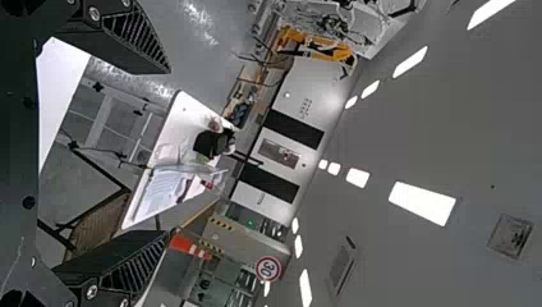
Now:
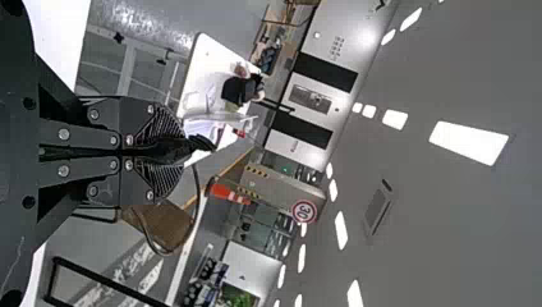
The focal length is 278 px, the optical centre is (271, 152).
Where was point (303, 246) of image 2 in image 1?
[266, 306]
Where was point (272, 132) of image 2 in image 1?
[240, 183]
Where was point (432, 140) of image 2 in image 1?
[391, 199]
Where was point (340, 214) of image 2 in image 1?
[305, 272]
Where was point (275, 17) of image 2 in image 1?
[249, 76]
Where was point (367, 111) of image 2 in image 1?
[332, 169]
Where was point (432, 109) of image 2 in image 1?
[392, 169]
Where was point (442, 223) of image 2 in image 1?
[403, 282]
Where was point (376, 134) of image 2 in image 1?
[340, 191]
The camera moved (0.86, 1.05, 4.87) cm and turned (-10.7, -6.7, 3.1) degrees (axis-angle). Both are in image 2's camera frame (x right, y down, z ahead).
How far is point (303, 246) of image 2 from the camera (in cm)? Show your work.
Same point in image 1: (266, 306)
Lens distortion: small
Without the rotation = (266, 306) rotated by (10.7, 6.7, -3.1) degrees = (304, 244)
Shift in y = 244 - 246 = -2 px, too small to triangulate
Depth ≈ 841.9 cm
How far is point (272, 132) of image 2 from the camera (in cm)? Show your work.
Same point in image 1: (240, 183)
Lens distortion: small
Without the rotation = (240, 183) rotated by (10.7, 6.7, -3.1) degrees = (273, 132)
Shift in x = 273 - 272 = 1 px, too small to triangulate
Depth ≈ 973.8 cm
